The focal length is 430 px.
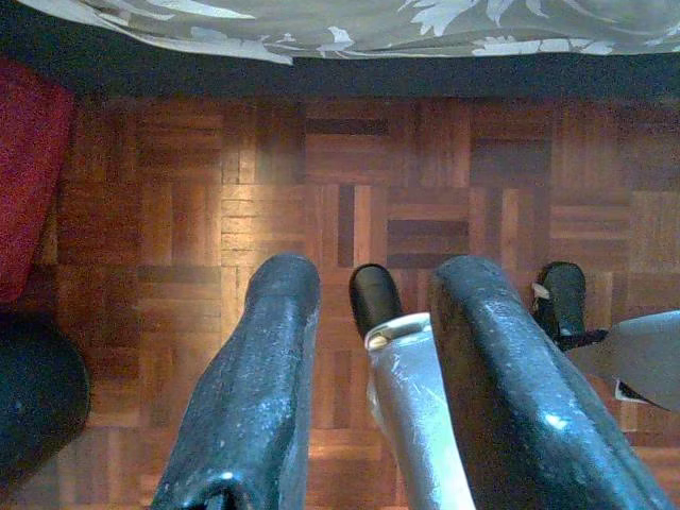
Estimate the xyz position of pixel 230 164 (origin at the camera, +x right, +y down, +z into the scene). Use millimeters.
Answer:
(-176, -142, 658)

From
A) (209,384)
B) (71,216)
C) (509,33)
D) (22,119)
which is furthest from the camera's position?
(71,216)

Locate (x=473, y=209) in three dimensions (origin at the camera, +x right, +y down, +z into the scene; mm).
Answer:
(203, -73, 671)

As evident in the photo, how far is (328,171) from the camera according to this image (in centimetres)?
66.4

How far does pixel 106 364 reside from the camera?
0.668 m

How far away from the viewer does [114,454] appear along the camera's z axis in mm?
679

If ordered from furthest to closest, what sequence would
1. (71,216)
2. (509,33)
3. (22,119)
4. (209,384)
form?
(71,216), (22,119), (509,33), (209,384)

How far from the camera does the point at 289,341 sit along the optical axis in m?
0.066

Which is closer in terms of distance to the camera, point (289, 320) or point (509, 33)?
point (289, 320)

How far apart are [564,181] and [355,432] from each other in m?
0.521

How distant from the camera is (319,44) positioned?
41.5 centimetres

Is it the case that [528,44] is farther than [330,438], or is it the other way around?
[330,438]

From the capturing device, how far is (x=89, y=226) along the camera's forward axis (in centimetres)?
65.6

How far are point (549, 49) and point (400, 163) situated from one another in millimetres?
269

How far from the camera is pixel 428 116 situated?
66.3 centimetres

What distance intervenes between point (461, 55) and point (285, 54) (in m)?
0.187

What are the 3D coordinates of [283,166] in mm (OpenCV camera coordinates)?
(-94, -139, 661)

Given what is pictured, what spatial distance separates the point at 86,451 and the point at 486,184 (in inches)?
30.09

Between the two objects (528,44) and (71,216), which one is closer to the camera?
(528,44)

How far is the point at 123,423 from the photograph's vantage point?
675 mm

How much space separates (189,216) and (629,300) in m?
0.708

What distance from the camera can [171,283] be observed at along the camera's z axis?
665mm

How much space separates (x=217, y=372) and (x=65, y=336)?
73.7 centimetres
